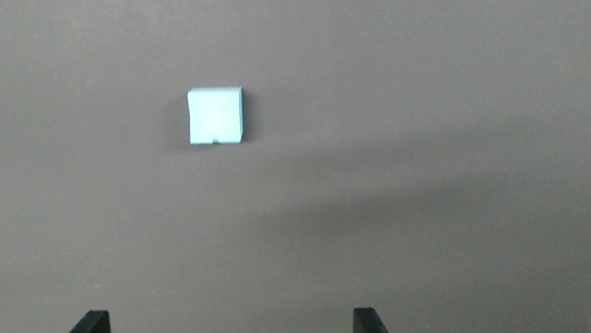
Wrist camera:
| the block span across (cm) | 6.0 |
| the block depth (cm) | 48.2 |
